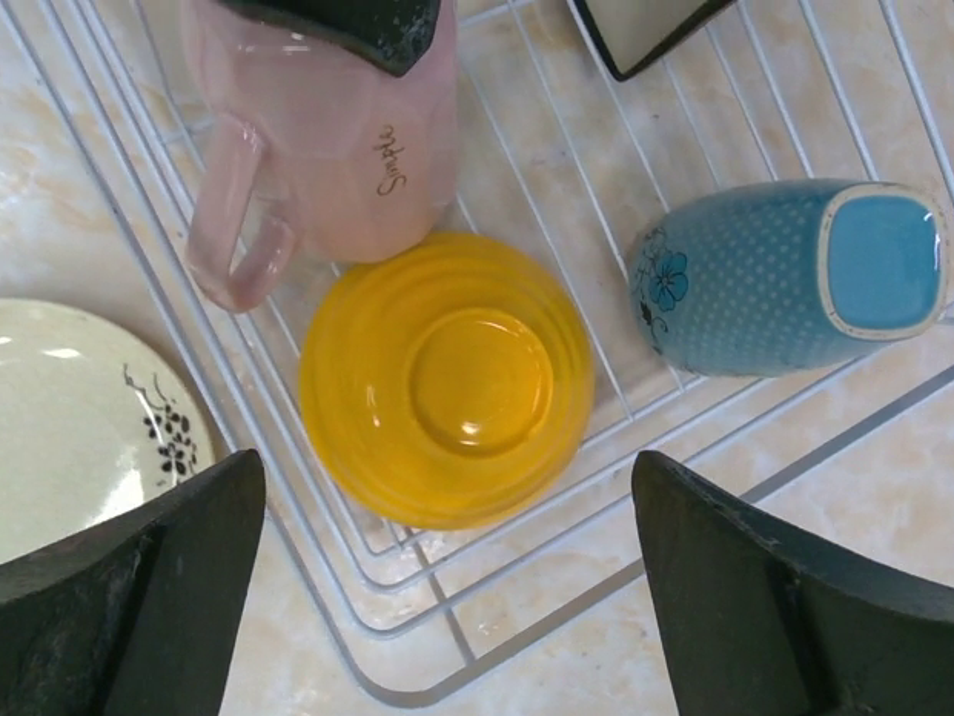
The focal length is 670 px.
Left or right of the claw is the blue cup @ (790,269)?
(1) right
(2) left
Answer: (1) right
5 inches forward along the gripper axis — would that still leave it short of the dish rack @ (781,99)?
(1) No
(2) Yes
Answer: (2) Yes
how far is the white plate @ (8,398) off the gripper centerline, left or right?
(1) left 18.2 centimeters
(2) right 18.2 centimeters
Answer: (1) left 18.2 centimeters
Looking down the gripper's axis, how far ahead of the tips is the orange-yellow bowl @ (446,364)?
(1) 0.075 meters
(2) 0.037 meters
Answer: (1) 0.075 meters
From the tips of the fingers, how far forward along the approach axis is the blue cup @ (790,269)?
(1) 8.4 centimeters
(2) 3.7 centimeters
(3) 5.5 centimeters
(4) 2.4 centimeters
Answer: (1) 8.4 centimeters
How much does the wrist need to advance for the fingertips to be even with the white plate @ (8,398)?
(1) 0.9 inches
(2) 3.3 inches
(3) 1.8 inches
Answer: (2) 3.3 inches
